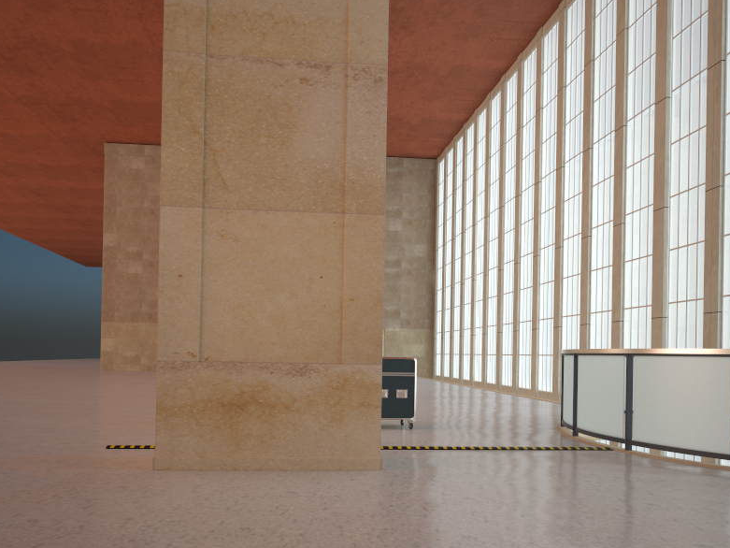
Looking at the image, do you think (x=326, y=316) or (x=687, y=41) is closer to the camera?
(x=326, y=316)

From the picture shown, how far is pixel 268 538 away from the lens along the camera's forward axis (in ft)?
22.8

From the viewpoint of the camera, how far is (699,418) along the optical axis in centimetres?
1236

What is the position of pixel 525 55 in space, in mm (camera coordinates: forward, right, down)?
(43100, 8212, -11070)

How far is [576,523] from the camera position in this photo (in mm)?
7723

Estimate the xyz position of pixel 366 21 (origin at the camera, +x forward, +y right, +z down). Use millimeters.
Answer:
(11770, 32, -3453)

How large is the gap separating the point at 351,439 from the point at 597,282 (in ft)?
74.9

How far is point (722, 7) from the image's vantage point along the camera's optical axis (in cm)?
2347

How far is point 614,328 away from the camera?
29.7 m

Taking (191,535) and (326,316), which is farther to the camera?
(326,316)

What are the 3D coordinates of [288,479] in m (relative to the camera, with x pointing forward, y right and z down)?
(10.26, -0.97, 2.58)

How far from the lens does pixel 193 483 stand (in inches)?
388

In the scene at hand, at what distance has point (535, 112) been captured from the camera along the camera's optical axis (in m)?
41.3

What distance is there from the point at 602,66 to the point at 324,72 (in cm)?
2375

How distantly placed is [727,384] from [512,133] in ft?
114

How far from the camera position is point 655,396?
43.5 feet

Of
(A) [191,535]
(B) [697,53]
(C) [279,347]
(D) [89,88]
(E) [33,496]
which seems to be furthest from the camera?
(D) [89,88]

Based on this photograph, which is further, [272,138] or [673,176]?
[673,176]

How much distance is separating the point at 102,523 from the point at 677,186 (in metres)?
22.6

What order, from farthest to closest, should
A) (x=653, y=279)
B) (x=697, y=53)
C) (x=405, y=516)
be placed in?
(x=653, y=279), (x=697, y=53), (x=405, y=516)

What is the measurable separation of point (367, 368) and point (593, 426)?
5.93 metres

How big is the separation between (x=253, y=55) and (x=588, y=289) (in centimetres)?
2371

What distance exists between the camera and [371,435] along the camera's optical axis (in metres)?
11.2
